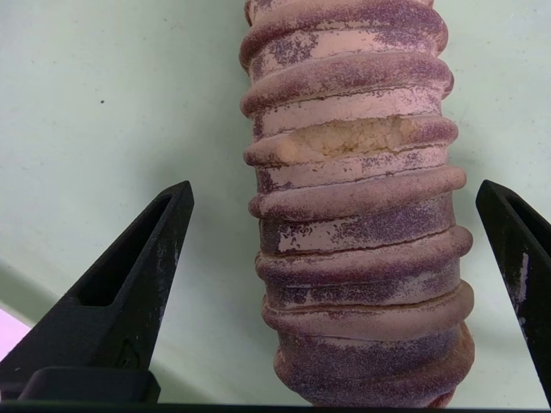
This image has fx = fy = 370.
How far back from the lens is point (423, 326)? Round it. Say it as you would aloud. Ten centimetres.
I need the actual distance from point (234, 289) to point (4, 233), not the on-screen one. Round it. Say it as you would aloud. Ten centimetres.
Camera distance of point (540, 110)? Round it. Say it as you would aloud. Thirteen centimetres.
